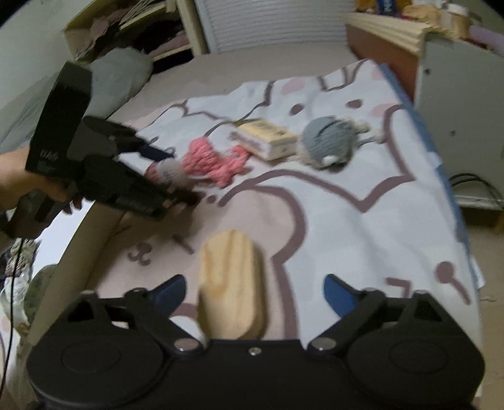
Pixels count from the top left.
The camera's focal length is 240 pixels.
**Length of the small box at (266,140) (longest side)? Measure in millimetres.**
Approx. 73 mm

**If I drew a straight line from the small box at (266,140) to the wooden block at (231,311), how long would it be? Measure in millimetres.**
Approx. 178 mm

